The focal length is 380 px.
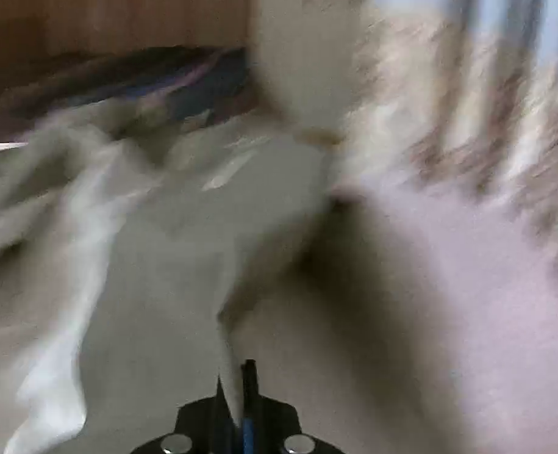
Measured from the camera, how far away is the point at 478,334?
28.0 cm

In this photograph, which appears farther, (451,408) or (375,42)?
(375,42)

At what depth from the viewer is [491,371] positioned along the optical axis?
0.808 ft

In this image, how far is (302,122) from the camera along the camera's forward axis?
2609 mm

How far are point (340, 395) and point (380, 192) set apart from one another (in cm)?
30.6

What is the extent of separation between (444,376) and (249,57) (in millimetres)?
2662

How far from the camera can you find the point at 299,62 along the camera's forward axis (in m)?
2.387

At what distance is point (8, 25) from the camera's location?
91.80 inches

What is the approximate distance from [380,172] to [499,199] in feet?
0.665

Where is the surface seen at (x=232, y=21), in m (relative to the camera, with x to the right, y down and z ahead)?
(-0.332, -1.720, 2.775)

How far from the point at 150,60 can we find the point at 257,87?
2.512ft

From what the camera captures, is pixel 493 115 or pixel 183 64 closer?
pixel 493 115

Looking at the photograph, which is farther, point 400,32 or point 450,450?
point 400,32

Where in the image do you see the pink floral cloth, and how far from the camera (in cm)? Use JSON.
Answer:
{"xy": [508, 311], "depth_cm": 31.0}

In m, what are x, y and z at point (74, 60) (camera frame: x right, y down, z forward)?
(-1.569, -1.386, 2.471)

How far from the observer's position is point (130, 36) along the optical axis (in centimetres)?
287.1

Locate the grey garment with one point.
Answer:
[149,262]

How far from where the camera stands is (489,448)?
0.619 feet

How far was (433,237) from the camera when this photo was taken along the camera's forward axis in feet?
1.299
